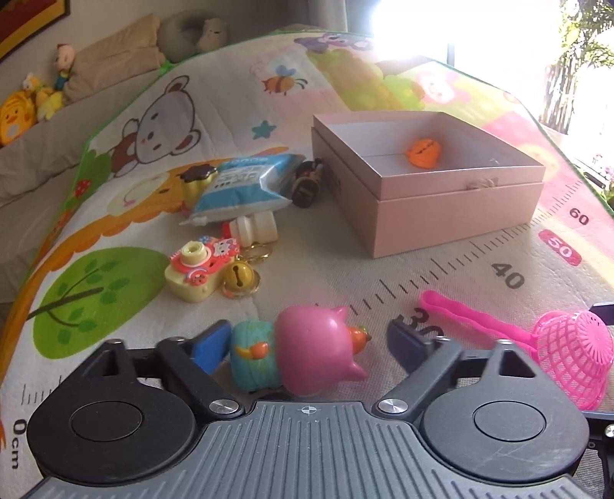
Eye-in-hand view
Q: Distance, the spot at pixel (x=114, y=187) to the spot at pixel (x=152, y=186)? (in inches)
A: Roughly 5.1 inches.
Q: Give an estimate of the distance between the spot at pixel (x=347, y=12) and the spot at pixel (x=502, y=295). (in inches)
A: Roughly 38.1 inches.
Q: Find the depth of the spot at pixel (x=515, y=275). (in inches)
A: Roughly 7.5 inches.
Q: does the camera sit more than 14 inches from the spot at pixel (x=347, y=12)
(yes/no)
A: Yes.
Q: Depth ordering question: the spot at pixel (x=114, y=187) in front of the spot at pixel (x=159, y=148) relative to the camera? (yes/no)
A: Yes.
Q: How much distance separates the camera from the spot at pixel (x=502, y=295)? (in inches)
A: Roughly 7.0 inches.
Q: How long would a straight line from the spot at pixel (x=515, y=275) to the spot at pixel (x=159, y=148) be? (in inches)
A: Roughly 25.0 inches.
